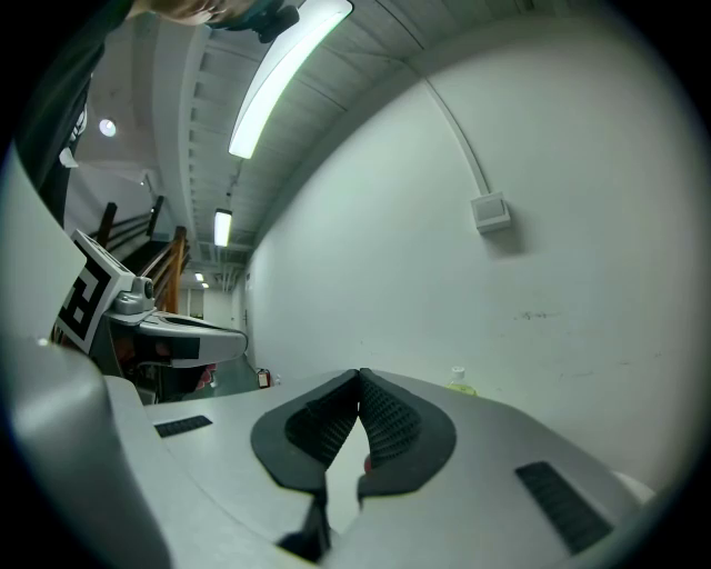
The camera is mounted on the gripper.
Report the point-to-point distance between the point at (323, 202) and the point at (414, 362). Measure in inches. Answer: Approx. 41.1 inches
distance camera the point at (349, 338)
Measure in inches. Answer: Approx. 29.8 inches
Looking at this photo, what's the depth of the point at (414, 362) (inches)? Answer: Approx. 20.2 inches
